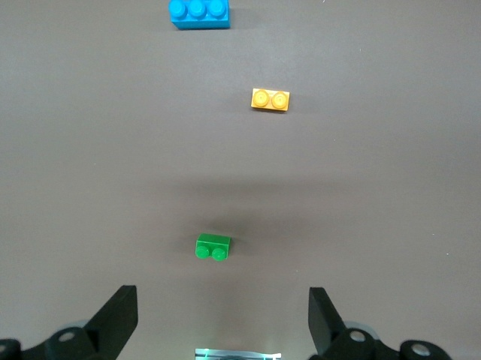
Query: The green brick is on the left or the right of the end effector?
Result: left
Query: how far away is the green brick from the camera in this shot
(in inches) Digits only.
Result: 22
